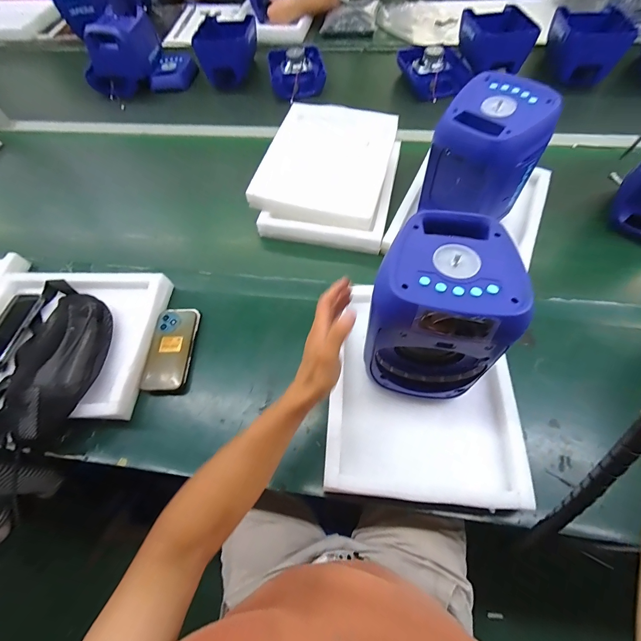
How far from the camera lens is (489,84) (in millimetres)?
557

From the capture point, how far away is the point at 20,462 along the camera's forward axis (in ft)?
3.23

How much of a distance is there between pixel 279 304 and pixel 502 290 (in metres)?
0.40

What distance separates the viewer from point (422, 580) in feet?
1.53

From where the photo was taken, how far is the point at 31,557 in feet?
3.66

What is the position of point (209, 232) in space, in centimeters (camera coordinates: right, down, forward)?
(-52.6, -41.7, 150.6)

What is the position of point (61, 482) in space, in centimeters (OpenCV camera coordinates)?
(-92.2, 57.5, 113.4)

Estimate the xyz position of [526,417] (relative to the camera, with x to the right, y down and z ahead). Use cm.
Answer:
(34.7, 16.4, 53.8)

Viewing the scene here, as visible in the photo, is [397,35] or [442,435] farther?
[397,35]

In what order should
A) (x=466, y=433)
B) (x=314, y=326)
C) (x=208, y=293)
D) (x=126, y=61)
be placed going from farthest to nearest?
(x=126, y=61), (x=208, y=293), (x=466, y=433), (x=314, y=326)

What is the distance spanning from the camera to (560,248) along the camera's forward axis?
746 millimetres

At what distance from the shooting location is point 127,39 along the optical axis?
3.423 feet

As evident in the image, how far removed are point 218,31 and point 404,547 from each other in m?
1.57

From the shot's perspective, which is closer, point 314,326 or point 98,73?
point 314,326

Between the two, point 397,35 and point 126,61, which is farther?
point 397,35

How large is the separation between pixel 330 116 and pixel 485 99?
41.3cm

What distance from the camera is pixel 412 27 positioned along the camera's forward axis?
125.3 centimetres

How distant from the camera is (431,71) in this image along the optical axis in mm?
1024

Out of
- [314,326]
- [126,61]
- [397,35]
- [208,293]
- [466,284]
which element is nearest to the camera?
[466,284]

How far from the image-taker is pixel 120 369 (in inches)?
21.75

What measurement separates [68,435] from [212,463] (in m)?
0.35

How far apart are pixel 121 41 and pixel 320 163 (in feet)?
2.83

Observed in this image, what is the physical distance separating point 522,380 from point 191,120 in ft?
4.44
